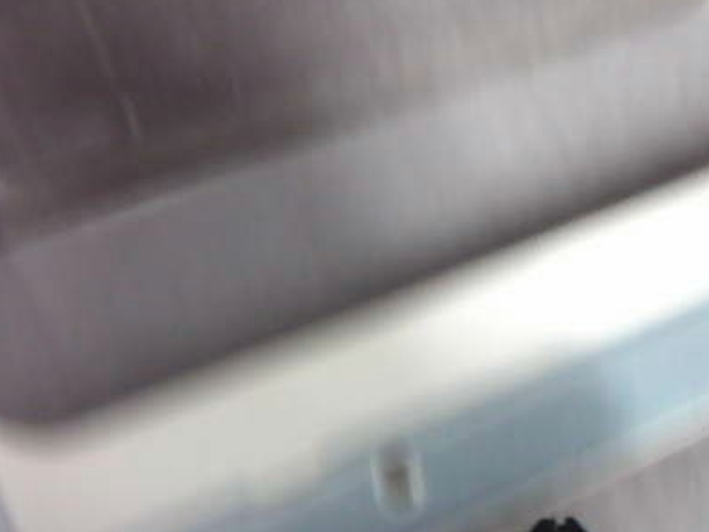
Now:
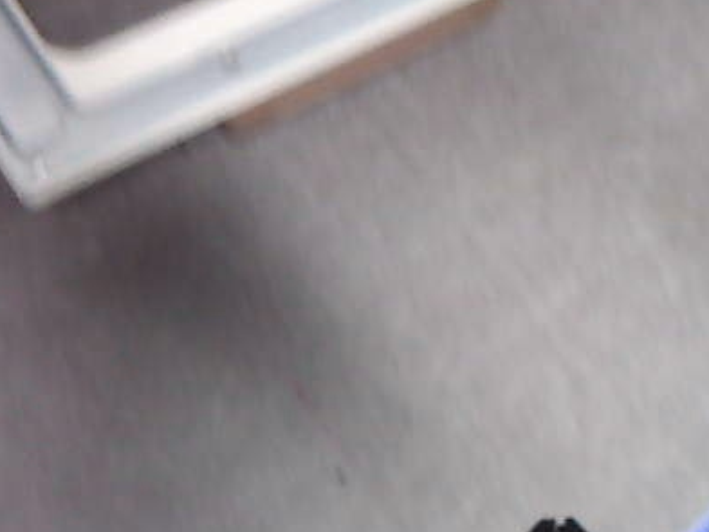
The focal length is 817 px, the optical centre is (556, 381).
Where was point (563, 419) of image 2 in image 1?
out of view
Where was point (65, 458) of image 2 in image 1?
out of view
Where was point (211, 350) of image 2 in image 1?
out of view
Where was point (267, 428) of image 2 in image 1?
out of view
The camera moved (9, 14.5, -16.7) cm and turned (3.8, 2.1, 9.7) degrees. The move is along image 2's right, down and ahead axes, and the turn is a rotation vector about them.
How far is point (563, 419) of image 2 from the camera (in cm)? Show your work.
In image 1: out of view, so can't triangulate
Depth ~ 34.5 cm
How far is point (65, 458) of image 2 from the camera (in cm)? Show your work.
In image 1: out of view, so can't triangulate
Depth ~ 29.9 cm
